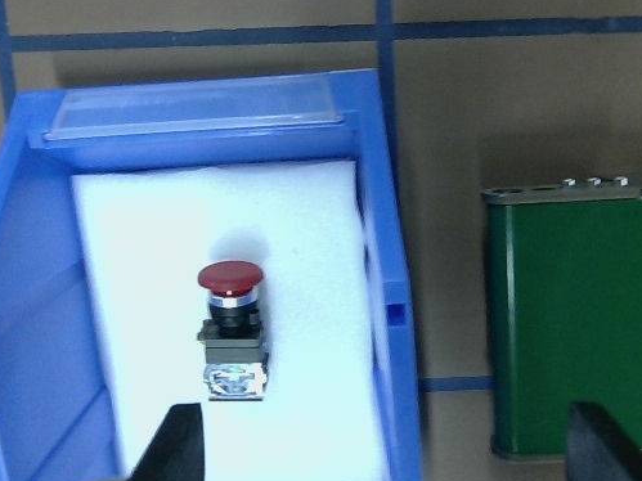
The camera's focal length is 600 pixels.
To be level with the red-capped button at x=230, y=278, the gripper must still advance 18.6 cm.
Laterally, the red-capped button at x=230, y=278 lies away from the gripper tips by 8.0 cm to the left.
